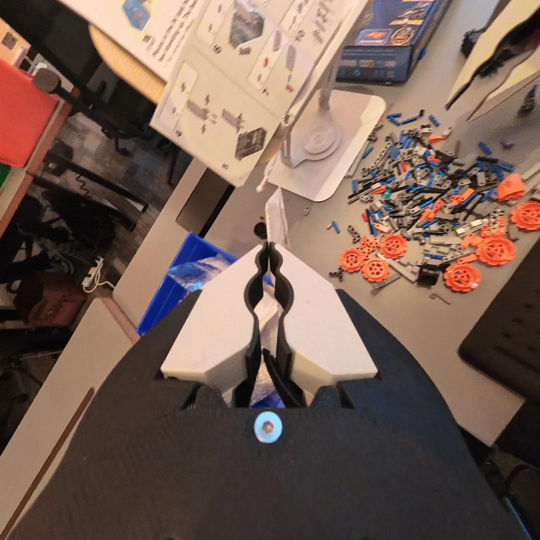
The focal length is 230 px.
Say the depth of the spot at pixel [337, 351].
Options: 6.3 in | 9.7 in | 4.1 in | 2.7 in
2.7 in
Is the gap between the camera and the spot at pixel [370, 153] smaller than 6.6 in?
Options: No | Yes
No
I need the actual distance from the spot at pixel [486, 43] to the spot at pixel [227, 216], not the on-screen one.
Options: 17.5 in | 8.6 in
17.5 in
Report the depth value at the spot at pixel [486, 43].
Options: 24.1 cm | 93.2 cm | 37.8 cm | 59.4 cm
24.1 cm
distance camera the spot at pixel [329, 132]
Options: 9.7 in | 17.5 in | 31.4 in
17.5 in
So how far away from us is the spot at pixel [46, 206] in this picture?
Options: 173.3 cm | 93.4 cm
173.3 cm
